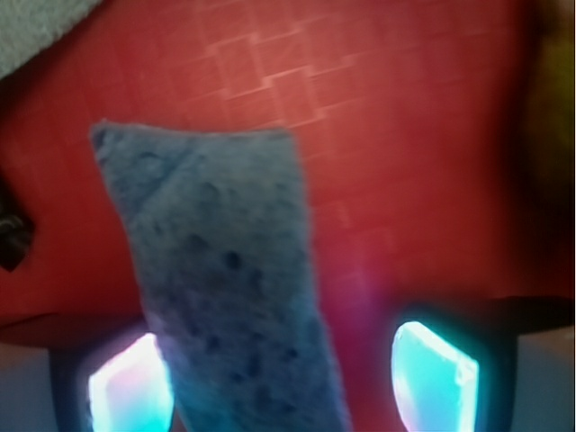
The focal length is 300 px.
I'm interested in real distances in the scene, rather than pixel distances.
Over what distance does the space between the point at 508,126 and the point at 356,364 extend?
0.208 ft

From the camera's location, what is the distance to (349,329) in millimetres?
66

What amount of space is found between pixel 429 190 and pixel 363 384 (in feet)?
0.158

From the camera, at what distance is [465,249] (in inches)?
2.58

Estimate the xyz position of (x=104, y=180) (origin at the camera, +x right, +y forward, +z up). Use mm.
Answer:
(-32, 56, 8)

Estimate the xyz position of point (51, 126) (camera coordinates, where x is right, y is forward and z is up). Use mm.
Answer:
(-42, 53, 18)

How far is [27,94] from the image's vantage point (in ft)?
0.168

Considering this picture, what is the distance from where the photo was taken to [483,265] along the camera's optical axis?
2.63 inches

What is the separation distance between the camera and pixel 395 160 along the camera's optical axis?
60 mm

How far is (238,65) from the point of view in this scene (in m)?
0.054

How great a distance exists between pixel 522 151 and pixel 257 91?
58 mm

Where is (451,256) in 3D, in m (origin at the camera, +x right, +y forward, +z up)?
(0.040, 0.065, -0.008)

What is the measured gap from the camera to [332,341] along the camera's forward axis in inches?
2.63

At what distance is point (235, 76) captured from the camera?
0.054 m

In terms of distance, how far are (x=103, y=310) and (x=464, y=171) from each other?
8.2cm

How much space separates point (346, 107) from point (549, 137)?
0.041 metres

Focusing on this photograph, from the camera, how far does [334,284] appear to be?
6.4 centimetres
